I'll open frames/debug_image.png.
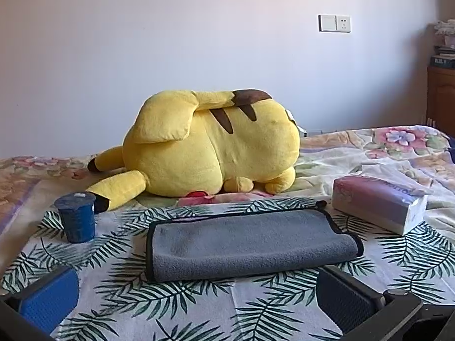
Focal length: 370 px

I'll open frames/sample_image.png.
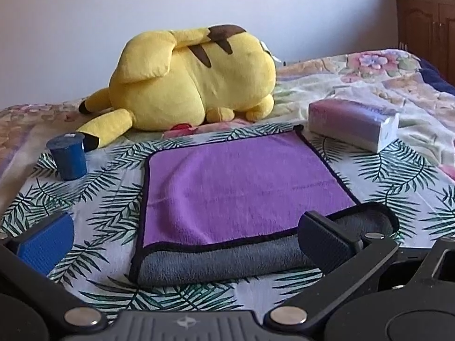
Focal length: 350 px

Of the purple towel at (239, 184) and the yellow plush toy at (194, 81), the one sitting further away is the yellow plush toy.
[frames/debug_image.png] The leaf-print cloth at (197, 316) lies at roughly 38.7 cm from the camera.
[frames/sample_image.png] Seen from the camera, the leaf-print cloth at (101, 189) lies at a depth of 52.6 cm.
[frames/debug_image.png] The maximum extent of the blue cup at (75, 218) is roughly 7.8 cm.
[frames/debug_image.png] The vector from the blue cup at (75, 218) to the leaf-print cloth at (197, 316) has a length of 25.8 cm.
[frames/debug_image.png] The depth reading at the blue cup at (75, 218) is 53.9 cm.
